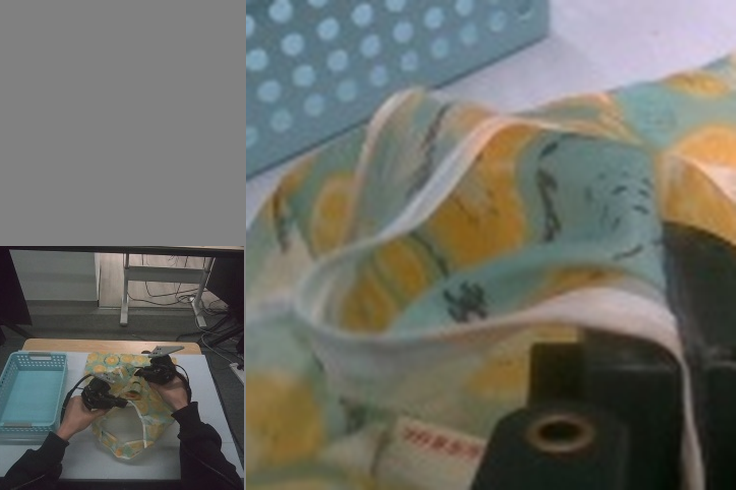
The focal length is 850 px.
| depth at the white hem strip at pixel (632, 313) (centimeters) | 9 |
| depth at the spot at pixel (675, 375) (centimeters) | 8 |
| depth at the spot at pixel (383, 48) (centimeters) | 35 |
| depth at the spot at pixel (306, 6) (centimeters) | 32 |
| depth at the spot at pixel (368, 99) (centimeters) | 37 |
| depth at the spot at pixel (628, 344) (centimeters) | 9 |
